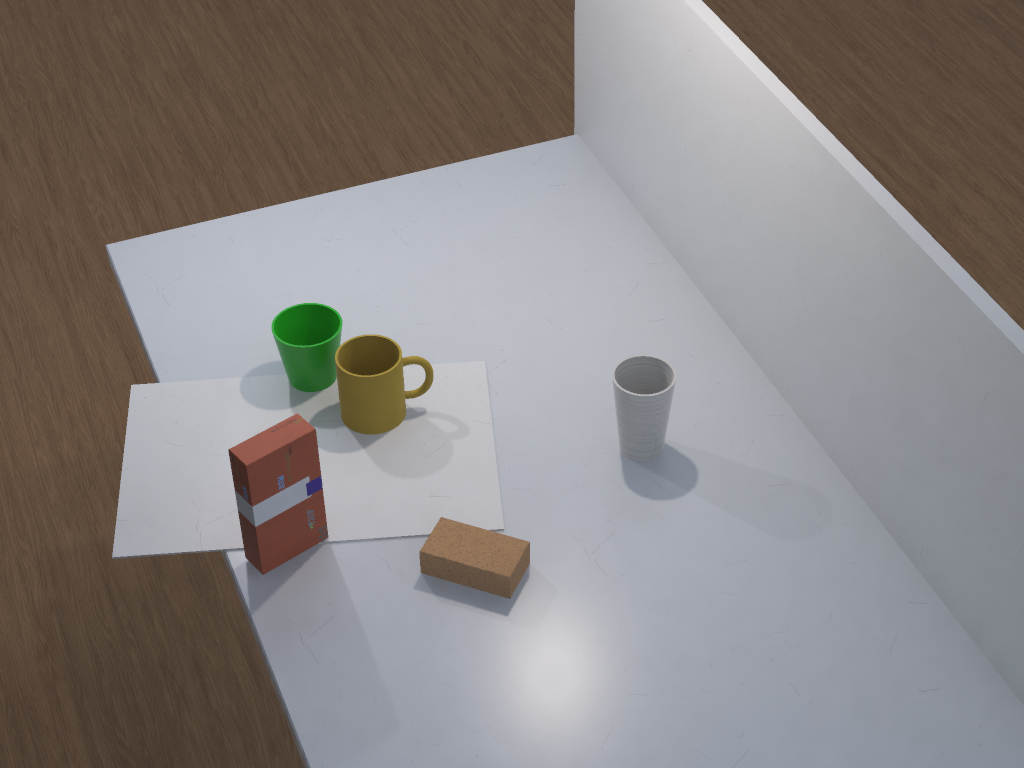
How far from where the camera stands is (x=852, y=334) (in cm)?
206.8

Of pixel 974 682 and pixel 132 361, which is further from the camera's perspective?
pixel 132 361

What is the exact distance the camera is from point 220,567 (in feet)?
10.103

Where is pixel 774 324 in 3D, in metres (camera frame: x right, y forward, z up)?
(0.320, 2.259, 0.072)

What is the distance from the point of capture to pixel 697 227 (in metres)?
2.409

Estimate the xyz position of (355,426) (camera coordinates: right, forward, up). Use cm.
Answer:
(-19.0, 224.7, -5.1)

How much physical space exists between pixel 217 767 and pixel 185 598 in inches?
14.01

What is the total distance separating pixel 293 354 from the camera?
7.416 feet

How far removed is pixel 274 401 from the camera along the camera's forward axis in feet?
7.541

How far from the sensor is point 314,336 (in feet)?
7.659

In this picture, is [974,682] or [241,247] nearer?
[974,682]

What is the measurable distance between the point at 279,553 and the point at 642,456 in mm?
446

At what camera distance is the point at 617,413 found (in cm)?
217.5

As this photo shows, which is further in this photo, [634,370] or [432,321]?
[432,321]

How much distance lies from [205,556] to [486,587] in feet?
3.812

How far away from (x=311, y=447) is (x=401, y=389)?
0.796ft

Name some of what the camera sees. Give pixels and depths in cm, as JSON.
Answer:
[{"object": "mug", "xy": [375, 383], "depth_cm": 219.7}]

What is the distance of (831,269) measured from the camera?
207.6 cm
